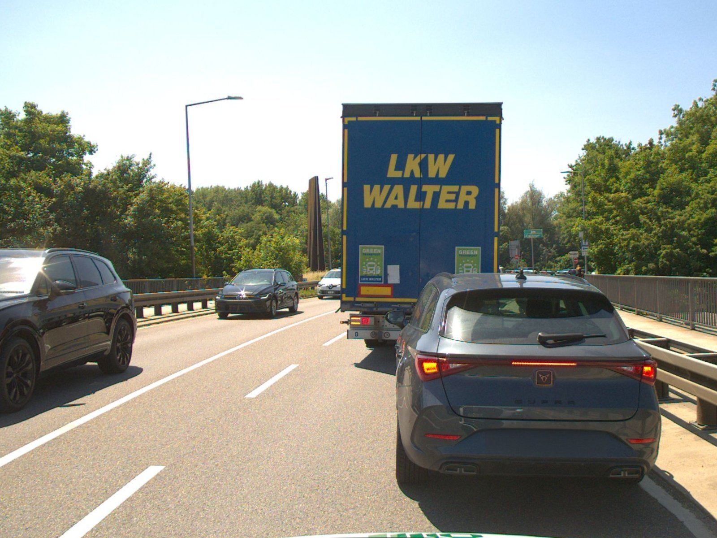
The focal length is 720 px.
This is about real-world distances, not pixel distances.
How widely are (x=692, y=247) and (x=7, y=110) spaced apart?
36.7 metres

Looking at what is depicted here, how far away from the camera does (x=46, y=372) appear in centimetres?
827

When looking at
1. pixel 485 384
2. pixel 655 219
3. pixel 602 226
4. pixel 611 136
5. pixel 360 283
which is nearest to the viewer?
pixel 485 384

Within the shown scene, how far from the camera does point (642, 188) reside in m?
50.2

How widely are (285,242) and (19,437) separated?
38498mm

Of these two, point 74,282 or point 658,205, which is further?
point 658,205

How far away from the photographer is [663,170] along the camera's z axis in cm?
4982

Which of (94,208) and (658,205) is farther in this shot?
(658,205)

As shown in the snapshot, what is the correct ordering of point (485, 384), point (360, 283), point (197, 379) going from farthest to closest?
point (360, 283), point (197, 379), point (485, 384)

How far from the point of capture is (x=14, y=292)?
28.1 ft

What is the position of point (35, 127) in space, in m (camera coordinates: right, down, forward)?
(-14.59, -6.08, 33.29)

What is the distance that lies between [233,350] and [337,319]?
27.3 ft

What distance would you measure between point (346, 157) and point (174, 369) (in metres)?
4.13

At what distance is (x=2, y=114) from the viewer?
33.4m

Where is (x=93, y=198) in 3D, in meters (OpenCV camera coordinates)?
(-11.01, -2.79, 30.56)

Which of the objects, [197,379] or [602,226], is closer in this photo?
[197,379]

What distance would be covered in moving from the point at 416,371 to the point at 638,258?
4759 cm

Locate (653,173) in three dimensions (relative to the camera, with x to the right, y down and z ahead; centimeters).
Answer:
(2032, -627, 4902)

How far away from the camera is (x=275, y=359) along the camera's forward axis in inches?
482

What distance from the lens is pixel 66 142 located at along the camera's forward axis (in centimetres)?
3474

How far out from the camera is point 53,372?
27.6 feet

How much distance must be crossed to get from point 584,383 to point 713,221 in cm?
4464

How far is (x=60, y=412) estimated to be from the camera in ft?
25.4
